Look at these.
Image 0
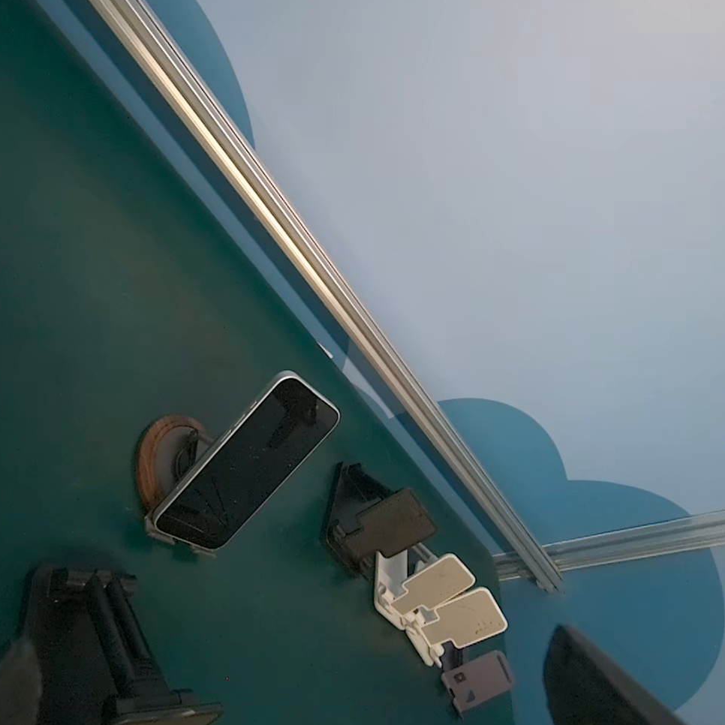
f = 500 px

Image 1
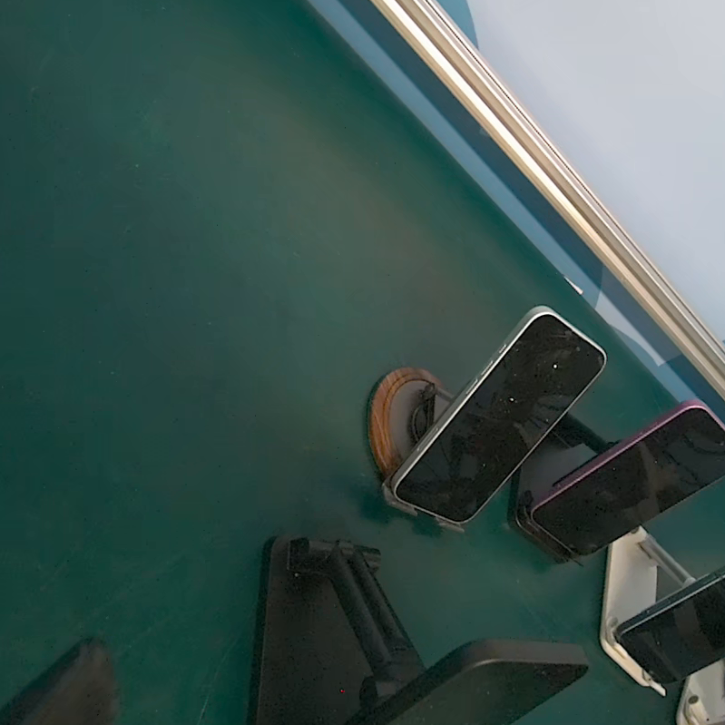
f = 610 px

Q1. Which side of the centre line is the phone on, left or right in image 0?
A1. left

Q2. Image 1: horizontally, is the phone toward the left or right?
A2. right

